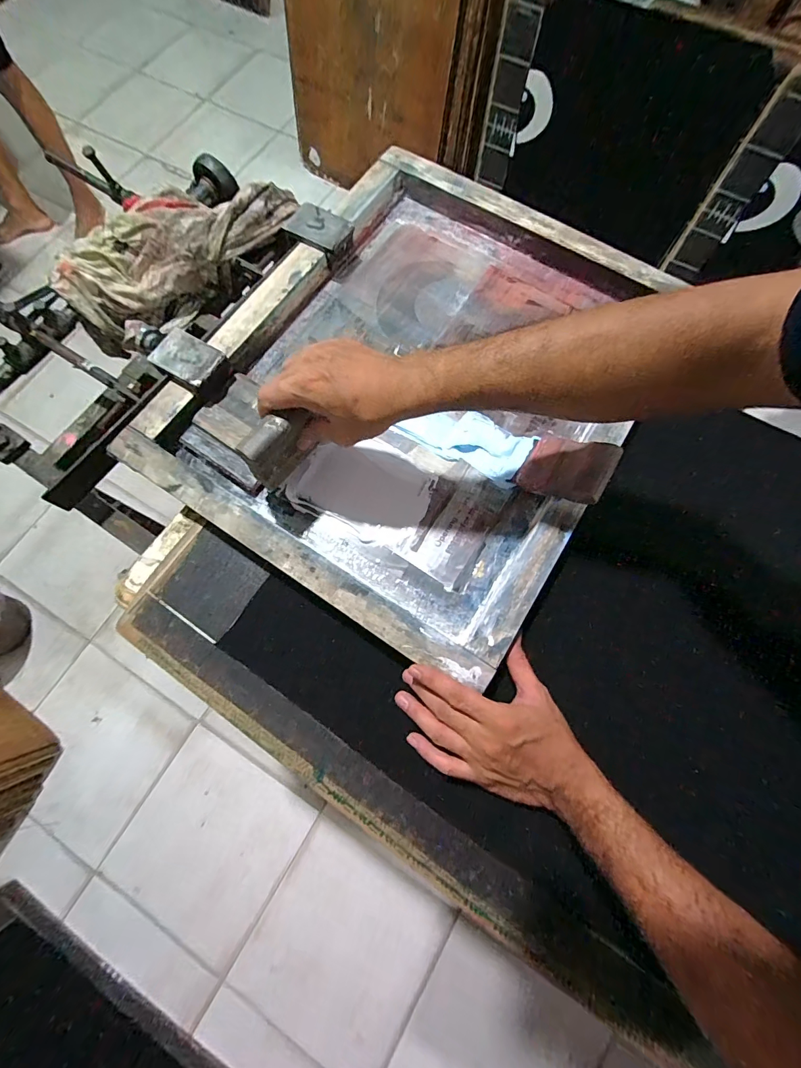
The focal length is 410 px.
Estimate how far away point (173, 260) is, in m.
0.50
